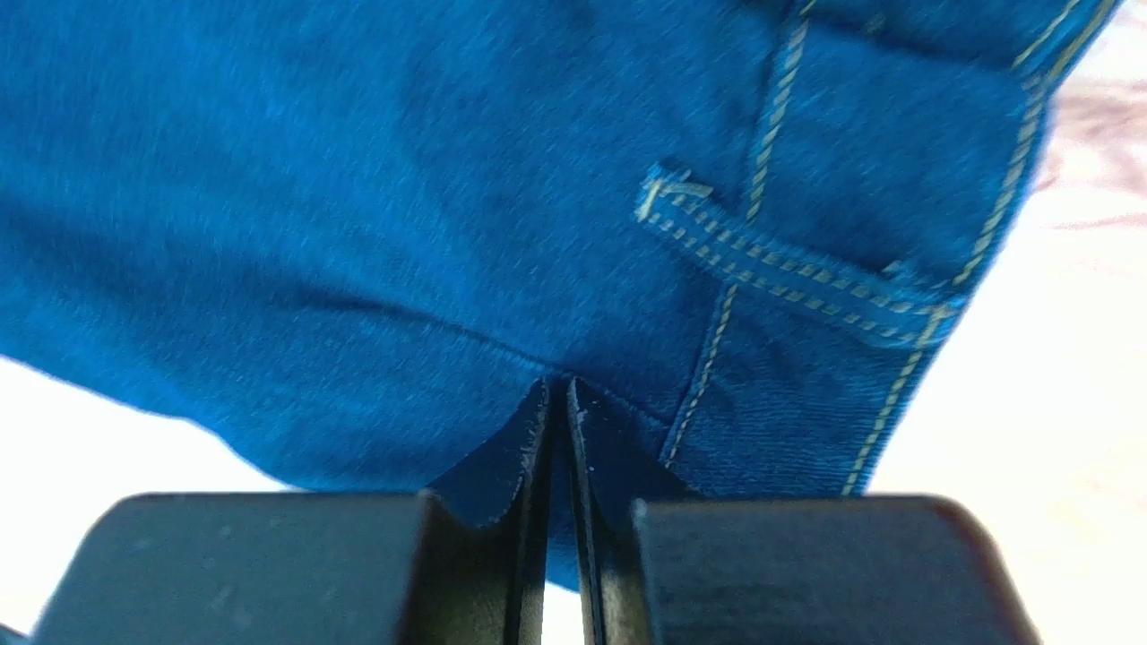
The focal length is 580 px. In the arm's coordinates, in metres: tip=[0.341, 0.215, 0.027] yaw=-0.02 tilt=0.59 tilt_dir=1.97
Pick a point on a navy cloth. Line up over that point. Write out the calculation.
Navy cloth: pixel (348, 229)
Spot straight below the gripper: (563, 386)
Error right in the picture ≈ -0.057 m
Error up in the picture ≈ 0.040 m
Picture right, in the arm's axes = (cos(yaw), sin(yaw)) = (cos(-0.02), sin(-0.02)) = (1.000, -0.020)
Picture up, in the arm's axes = (-sin(yaw), cos(yaw)) = (0.020, 1.000)
Move = error right * picture right + error up * picture up = -0.057 * (1.000, -0.020) + 0.040 * (0.020, 1.000) = (-0.056, 0.041) m
Goal = tip + move = (0.341, 0.215) + (-0.056, 0.041) = (0.285, 0.256) m
Distance to move = sqrt((-0.056)^2 + 0.041^2) = 0.069 m
Lined up before the move (within 0.02 m)? 0.069 >= 0.02, so no
